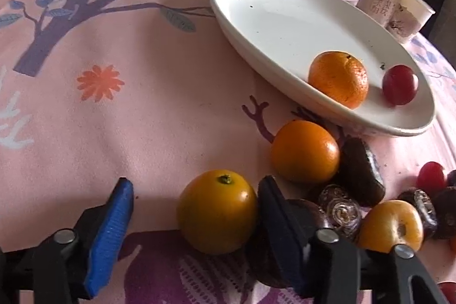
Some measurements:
true width of the yellow fruit near <216, 209>:
3.3 centimetres
distance from camera to the yellow fruit near <216, 209>:
10.1 centimetres
the white plate z distance from camera:
27.7 centimetres
